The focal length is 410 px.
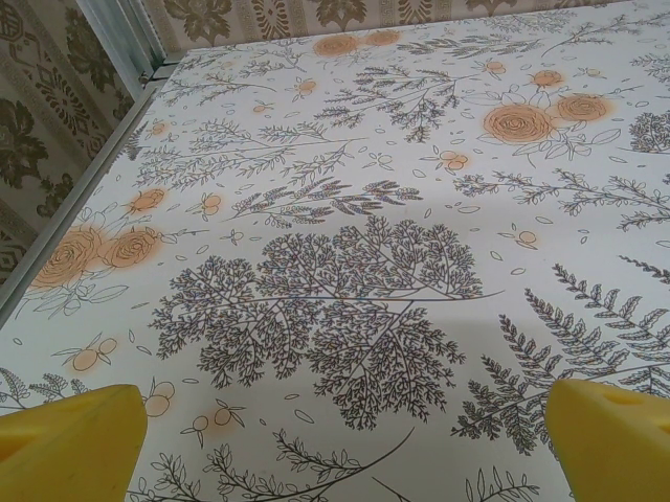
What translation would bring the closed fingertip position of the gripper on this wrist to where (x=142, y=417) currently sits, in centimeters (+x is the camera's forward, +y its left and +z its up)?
(0.1, 4.7, -0.4)

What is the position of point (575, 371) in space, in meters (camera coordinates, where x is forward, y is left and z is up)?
(0.153, -0.090, -0.046)

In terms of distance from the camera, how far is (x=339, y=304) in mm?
187

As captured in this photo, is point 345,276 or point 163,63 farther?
point 163,63

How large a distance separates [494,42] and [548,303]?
0.240 m

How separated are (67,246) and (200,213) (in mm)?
82

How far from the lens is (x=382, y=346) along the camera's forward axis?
0.562 feet

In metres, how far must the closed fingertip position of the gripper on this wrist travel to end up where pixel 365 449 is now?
0.066

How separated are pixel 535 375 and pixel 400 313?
5.8 cm

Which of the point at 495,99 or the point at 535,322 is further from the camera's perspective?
the point at 495,99

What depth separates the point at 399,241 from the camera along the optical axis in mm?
206

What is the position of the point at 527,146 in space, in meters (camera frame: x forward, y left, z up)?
(0.236, -0.110, 0.061)

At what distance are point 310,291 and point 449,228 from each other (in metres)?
0.077

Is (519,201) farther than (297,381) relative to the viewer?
Yes

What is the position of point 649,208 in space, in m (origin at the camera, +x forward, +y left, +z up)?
(0.196, -0.151, 0.021)

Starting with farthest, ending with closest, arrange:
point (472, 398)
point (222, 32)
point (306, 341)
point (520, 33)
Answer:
point (222, 32), point (520, 33), point (306, 341), point (472, 398)

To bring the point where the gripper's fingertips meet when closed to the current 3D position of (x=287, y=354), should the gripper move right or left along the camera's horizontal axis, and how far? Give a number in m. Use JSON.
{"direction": "left", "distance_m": 0.024}

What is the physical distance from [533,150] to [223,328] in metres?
0.196

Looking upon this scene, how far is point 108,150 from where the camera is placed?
1.072 ft

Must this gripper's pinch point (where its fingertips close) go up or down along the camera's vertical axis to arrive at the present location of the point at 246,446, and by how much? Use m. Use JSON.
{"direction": "down", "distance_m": 0.039}

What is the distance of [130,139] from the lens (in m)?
0.306

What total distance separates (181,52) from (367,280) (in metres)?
0.378

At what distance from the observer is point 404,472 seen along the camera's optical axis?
14.1 centimetres

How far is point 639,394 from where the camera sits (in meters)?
0.080

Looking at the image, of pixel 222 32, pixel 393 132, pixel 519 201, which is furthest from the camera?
pixel 222 32

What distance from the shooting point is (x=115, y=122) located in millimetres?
413

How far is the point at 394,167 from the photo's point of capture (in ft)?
0.791
